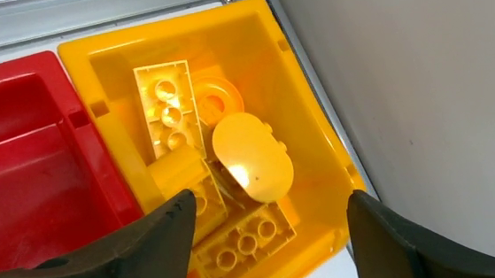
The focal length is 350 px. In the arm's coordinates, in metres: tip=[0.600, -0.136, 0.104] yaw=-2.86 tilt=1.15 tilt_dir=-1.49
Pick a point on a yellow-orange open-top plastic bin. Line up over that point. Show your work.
Yellow-orange open-top plastic bin: pixel (166, 33)
Spot straight below the gripper: (217, 211)
Offset right in the image ≈ -0.045 m
Offset up in the image ≈ 0.089 m
Image right, in the arm's axes = (cos(yaw), sin(yaw)) = (cos(-2.86), sin(-2.86)) = (-0.961, -0.278)
Image up, in the arm's axes = (-sin(yaw), cos(yaw)) = (0.278, -0.961)
Move = offset right × image right + offset up × image up = -0.045 × (-0.961, -0.278) + 0.089 × (0.278, -0.961) = (0.068, -0.073) m
Goal = tip + move = (0.600, -0.136) + (0.068, -0.073) = (0.668, -0.209) m
Length of the move = √(0.068² + (-0.073)²) = 0.100 m
Already lined up (within 0.02 m)? 0.100 ≥ 0.02, so no
